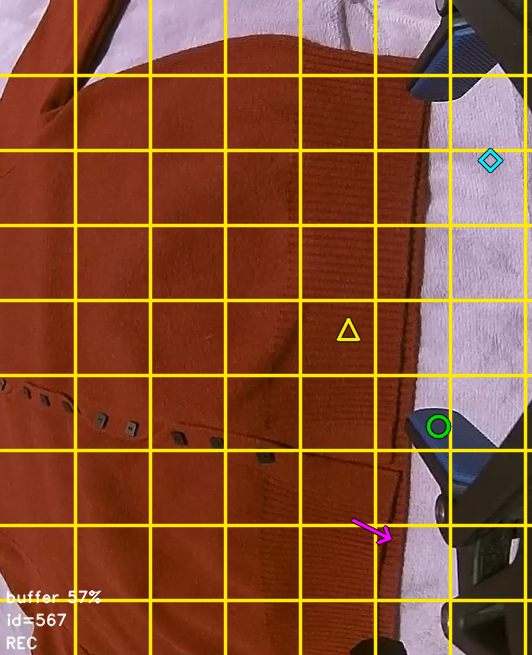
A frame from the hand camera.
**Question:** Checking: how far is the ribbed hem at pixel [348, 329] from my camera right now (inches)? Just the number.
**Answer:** 10

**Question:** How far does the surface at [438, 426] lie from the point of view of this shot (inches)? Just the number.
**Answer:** 4

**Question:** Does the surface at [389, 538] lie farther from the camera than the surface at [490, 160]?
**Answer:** yes

